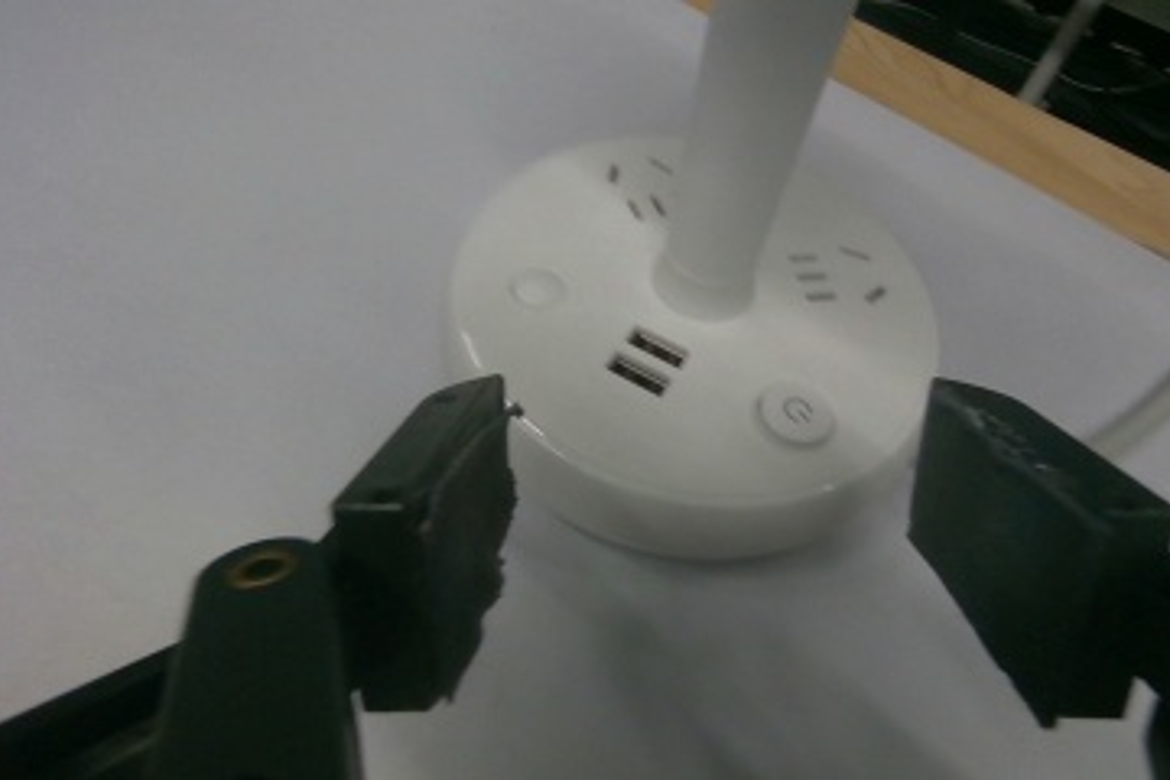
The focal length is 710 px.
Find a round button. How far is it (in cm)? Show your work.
Pixel: (794, 411)
Edge pixels: (758, 414), (833, 414)
Apparent span = 833 − 758 = 75 px
Actual span ≈ 1.6 cm
Distance = focal length × actual span ÷ apparent span = 710 × 1.6 ÷ 75 = 15.1 cm
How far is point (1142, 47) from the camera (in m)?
1.626
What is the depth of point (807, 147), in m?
0.252
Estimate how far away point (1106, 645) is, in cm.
6.9
